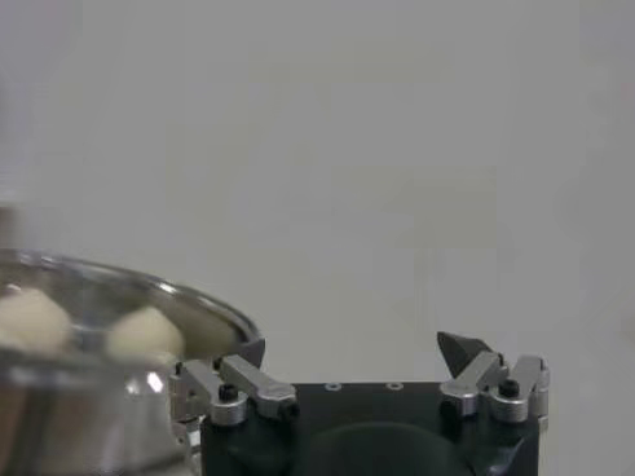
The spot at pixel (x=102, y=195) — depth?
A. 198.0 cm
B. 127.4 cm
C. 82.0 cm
C
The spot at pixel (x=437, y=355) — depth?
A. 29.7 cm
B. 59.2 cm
B
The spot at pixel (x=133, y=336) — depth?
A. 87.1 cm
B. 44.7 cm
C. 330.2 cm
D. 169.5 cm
B
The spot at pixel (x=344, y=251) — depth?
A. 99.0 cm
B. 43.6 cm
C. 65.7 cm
C
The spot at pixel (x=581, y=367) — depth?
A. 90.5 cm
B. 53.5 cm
B
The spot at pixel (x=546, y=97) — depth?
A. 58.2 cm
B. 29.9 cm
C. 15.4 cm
A
